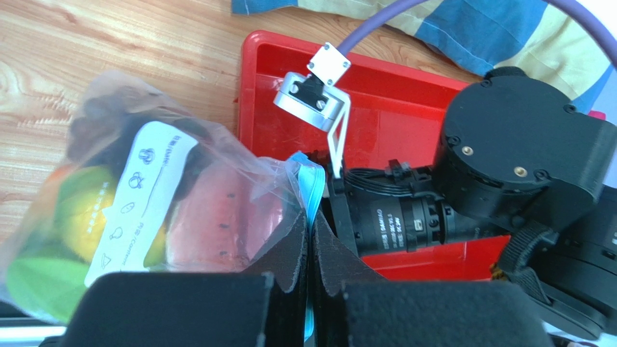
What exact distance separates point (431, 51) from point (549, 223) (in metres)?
0.410

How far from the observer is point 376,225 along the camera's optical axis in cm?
20.4

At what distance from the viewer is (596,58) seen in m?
0.490

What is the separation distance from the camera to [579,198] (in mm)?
150

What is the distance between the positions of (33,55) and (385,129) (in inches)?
16.23

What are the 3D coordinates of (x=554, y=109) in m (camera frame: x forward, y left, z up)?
(0.165, -0.129, 0.036)

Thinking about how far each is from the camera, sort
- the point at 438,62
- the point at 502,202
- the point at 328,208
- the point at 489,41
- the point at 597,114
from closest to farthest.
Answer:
the point at 502,202
the point at 328,208
the point at 489,41
the point at 438,62
the point at 597,114

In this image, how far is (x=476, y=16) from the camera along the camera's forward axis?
410 millimetres

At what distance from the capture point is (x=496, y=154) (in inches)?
6.27

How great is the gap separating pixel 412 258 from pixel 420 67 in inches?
11.90

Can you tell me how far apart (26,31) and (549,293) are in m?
0.457

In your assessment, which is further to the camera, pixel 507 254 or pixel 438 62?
pixel 438 62

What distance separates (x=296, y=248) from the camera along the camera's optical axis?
3.84 inches

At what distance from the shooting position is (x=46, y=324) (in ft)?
0.983

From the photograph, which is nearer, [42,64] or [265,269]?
[265,269]

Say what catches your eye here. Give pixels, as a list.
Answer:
- yellow-orange fruit [94, 217]
- pink-red meat slice [217, 217]

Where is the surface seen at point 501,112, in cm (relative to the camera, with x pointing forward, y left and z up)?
(17.0, -10.3, 3.5)

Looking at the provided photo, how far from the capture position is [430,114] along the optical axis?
1.654 feet
